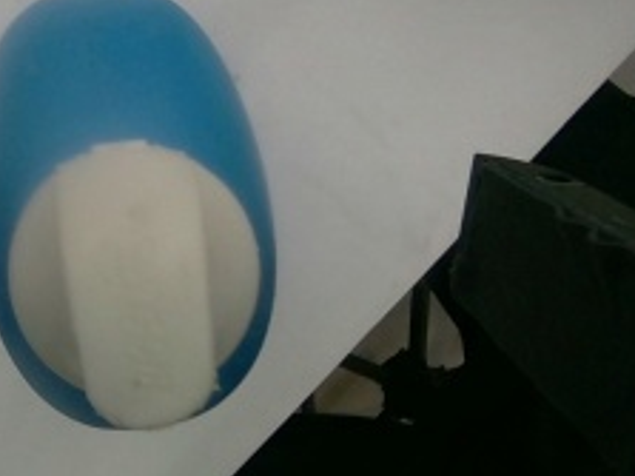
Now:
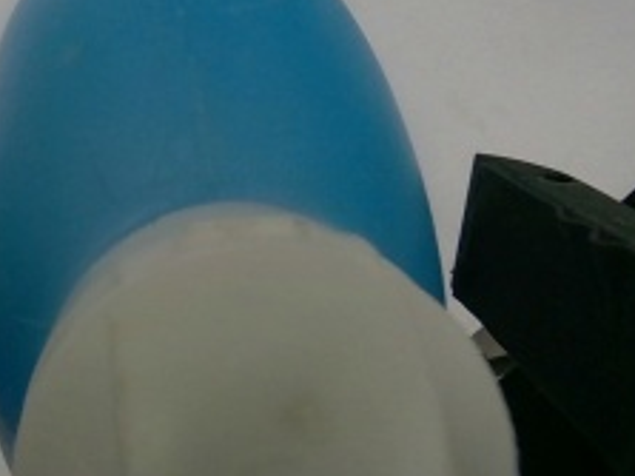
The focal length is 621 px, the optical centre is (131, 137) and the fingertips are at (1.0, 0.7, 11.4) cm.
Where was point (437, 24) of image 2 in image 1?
[337, 53]
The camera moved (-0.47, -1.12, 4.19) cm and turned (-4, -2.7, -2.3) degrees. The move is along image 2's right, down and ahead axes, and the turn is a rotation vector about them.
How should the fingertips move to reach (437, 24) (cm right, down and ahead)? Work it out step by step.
Match in image 1: (337, 53)
Lens distortion: small
With the camera's turn undone = (337, 53) rotated by (4, 2.7, 2.3) degrees = (377, 16)
Disparity in x = 377 - 437 = -60 px
Pixels from centre = 377 - 131 = 246 px
Depth = (focal length * move right - pixels from centre * move ahead) / disparity = (621 * (-0.47) - 246 * 4.19) / (-60) = (-291.87 - 1030.74) / (-60) = -1322.61 / (-60) = 22.0 cm
Right of the camera = (x - centre x) * depth / focal length = (437 - 131) * 22.0 / 621 = 10.8 cm
Down from the camera = (y - centre y) * depth / focal length = (24 - 137) * 22.0 / 621 = -4.0 cm
From the fingertips = (right, down, depth) - fingertips = (10.8, -4.0, 22.0) - (1.0, 0.7, 11.4) = (9.8, -4.7, 10.6) cm
Is that point where the fingertips would close? no
